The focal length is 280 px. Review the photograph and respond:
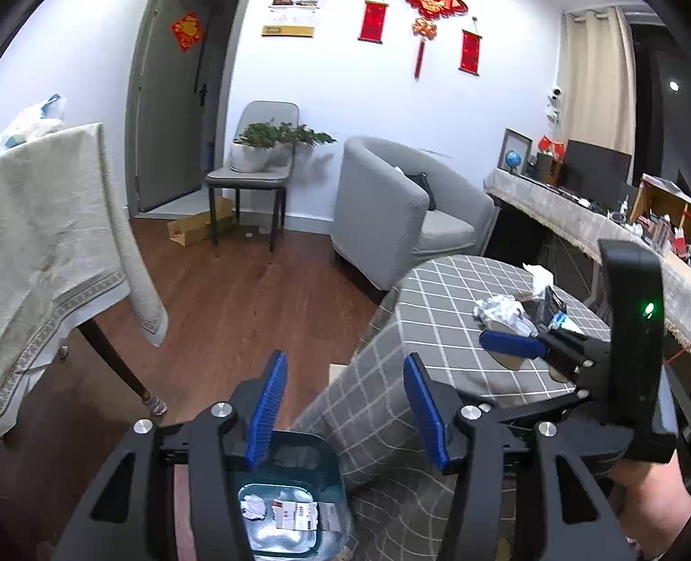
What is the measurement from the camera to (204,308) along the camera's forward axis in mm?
1012

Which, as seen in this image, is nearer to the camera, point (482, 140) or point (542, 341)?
point (542, 341)

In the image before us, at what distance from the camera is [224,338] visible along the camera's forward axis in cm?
90.5

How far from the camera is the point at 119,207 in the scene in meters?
0.327

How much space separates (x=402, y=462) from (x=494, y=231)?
5.302 feet

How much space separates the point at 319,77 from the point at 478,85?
1.005 metres

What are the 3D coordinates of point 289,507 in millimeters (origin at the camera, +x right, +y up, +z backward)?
(-128, -513, -461)

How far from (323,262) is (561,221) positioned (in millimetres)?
1245

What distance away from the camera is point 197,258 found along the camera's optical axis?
131.5 cm

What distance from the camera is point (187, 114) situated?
185.7 cm

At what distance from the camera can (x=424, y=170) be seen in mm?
1476

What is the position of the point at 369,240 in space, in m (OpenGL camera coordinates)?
(0.102, 0.169, -1.156)

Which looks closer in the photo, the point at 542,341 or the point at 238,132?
the point at 542,341

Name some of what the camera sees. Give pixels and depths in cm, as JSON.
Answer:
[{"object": "teal bin", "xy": [333, 471], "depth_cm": 37.9}, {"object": "checked bench", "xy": [441, 304], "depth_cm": 33.8}]

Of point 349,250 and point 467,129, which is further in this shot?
point 467,129

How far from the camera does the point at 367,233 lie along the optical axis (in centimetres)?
115.9

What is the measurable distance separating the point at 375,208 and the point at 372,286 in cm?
41.7

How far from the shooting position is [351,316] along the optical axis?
1.125 m
